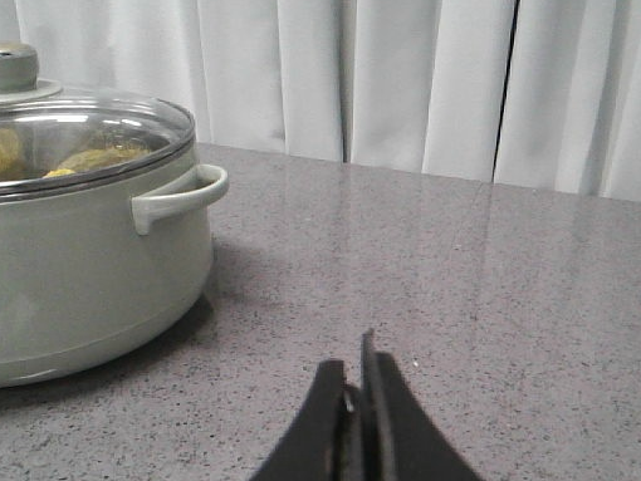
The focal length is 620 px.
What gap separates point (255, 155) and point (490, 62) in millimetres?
333

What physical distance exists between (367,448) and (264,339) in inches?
14.37

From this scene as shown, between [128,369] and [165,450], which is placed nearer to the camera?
[165,450]

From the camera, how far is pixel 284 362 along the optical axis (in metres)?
0.43

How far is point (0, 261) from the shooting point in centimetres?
34.9

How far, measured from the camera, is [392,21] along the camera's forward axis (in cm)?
74.5

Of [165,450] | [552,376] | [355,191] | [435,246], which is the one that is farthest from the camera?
[355,191]

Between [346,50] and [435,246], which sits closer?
[435,246]

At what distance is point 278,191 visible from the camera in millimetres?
727

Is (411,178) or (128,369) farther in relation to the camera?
(411,178)

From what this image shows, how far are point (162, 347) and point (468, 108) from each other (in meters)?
0.48

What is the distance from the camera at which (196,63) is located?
864 millimetres

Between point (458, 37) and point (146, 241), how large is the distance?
482 millimetres

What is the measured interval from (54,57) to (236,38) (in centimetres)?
31.8

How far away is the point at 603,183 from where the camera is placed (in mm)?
733

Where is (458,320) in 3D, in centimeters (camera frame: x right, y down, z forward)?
(10.7, 6.3, 47.9)

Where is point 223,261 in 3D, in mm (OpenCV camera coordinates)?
(-88, 19, 566)

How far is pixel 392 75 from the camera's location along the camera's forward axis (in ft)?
2.53

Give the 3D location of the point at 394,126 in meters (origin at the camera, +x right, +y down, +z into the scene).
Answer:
(0.095, -0.148, 0.794)

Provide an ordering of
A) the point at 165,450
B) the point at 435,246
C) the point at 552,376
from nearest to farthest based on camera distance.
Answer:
the point at 165,450
the point at 552,376
the point at 435,246

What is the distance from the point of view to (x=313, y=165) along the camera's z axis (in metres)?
0.82

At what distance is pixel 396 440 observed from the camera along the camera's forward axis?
0.08 m

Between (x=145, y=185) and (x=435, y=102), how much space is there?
0.47m
